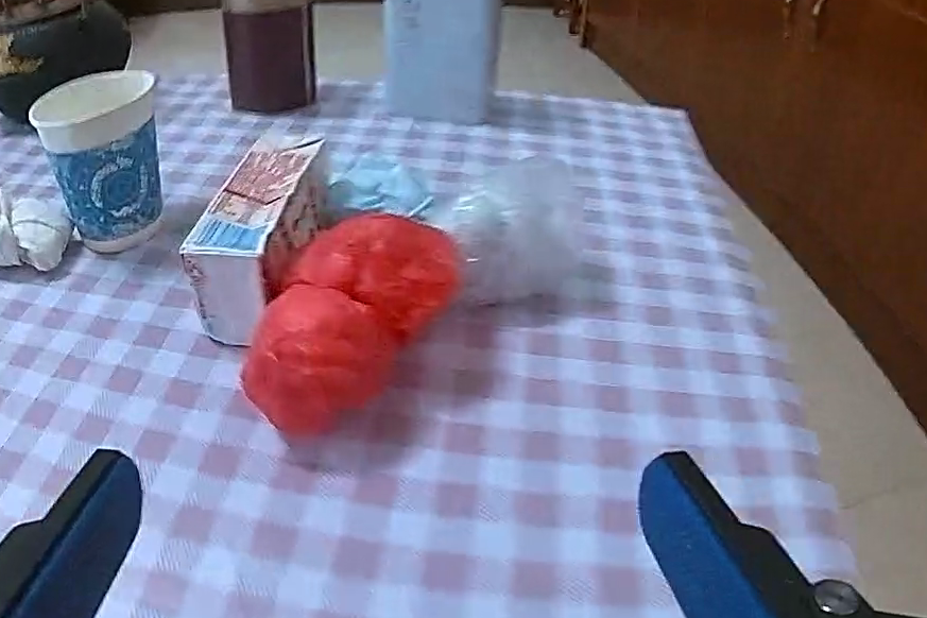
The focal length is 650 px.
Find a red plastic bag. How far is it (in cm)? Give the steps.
Location: (350, 329)
Opposite edges: (260, 413), (368, 306)
Apparent size = sqrt((368 - 260)**2 + (413 - 306)**2) = 152 px
True size ~ 5.3 cm
Distance from the camera = focal length * true size / apparent size = 650 * 5.3 / 152 = 22.7 cm
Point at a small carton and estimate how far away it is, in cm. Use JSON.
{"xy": [255, 223], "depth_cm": 26.9}
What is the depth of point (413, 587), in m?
0.188
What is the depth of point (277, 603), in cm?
18.3
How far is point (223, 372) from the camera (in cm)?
26.7
